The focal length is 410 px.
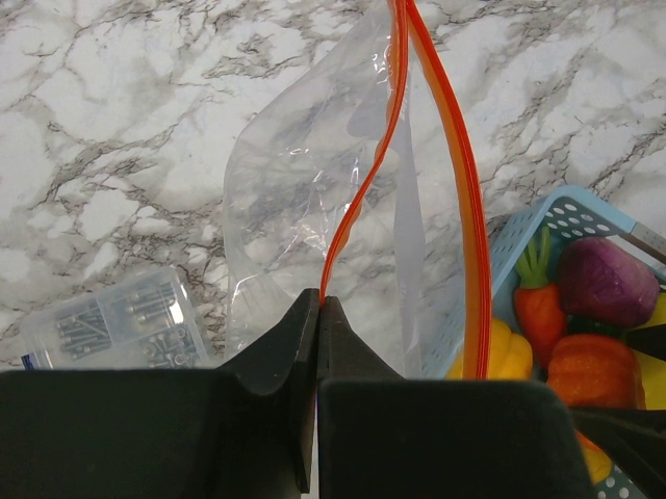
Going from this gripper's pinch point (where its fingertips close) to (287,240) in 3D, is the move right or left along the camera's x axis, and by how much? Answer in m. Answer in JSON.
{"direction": "left", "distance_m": 0.037}

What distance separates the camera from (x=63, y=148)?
37.8 centimetres

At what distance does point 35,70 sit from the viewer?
1.244ft

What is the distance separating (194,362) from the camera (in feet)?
1.221

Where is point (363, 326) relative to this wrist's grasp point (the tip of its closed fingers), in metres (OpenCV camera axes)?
(0.032, 0.048, 0.228)

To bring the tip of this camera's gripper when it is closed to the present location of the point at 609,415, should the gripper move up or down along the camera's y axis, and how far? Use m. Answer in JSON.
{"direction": "down", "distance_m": 0.079}

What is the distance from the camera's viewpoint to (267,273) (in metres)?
0.369

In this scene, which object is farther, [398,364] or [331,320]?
[398,364]

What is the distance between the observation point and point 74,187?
378 mm

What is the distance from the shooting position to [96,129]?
14.91 inches

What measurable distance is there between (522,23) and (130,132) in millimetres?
384

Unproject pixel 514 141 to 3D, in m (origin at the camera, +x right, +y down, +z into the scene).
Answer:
(0.168, -0.106, 0.380)

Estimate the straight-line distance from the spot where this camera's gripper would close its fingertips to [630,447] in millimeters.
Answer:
222

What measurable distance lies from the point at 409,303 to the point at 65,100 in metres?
0.375

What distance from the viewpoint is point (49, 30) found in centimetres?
38.0

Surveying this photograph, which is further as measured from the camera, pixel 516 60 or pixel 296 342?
pixel 516 60

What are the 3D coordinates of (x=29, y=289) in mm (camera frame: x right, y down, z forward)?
(-286, 33, 376)

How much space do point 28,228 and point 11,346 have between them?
0.112 meters

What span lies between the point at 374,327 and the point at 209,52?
301mm

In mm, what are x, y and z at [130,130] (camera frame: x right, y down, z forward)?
(-192, -116, 379)

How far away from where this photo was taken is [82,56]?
1.245 ft

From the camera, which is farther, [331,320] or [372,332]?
[372,332]

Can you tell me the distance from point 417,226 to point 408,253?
0.027 meters

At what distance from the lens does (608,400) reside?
10.68 inches

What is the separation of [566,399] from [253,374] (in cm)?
29.1
